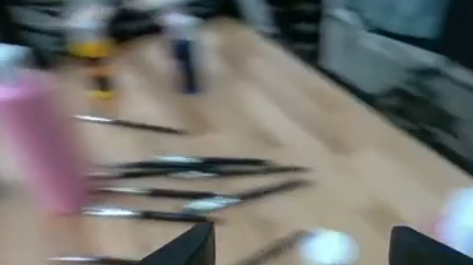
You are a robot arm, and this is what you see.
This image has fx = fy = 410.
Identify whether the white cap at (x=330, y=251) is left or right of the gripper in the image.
right

